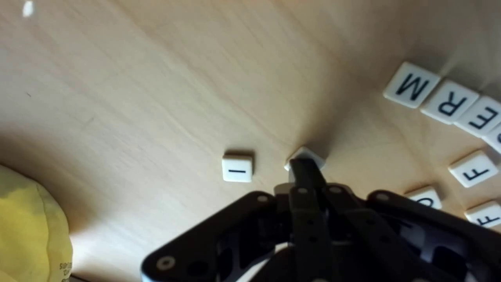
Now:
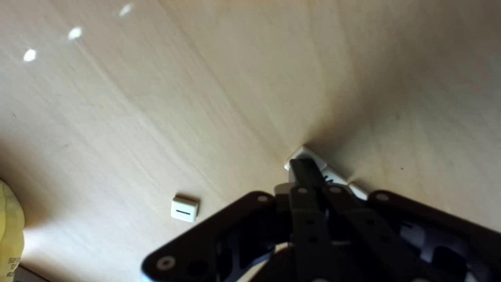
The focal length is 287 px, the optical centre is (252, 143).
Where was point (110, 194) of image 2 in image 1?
[151, 170]
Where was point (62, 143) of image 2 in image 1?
[86, 117]
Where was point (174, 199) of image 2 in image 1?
[224, 157]
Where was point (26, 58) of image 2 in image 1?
[25, 13]
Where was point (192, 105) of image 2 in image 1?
[227, 21]
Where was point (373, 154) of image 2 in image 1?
[475, 26]
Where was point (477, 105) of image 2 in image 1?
out of view
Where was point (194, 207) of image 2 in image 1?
[249, 163]
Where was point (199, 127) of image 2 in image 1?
[239, 50]
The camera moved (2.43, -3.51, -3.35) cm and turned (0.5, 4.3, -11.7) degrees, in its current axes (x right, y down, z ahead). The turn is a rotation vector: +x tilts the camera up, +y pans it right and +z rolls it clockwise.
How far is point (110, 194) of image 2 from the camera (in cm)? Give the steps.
In image 1: (151, 170)
Lens distortion: small
Without the rotation = (151, 170) rotated by (-0.5, -4.3, 11.7) degrees = (122, 149)
Parallax in y = 149 - 194 = -45 px
Pixels from centre = 149 - 143 = 6 px
Depth = (focal length * move down - pixels from centre * move ahead) / parallax = (287 * (-3.51) - 6 * (-3.35)) / (-45) = (-1007.37 - (-20.1)) / (-45) = -987.27 / (-45) = 21.9 cm
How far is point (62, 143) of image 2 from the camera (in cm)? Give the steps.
In image 1: (86, 117)
Lens distortion: small
Without the rotation = (86, 117) rotated by (-0.5, -4.3, 11.7) degrees = (65, 81)
Parallax in y = 81 - 143 = -62 px
Pixels from centre = 81 - 143 = -62 px
Depth = (focal length * move down - pixels from centre * move ahead) / parallax = (287 * (-3.51) - (-62) * (-3.35)) / (-62) = (-1007.37 - 207.7) / (-62) = -1215.07 / (-62) = 19.6 cm
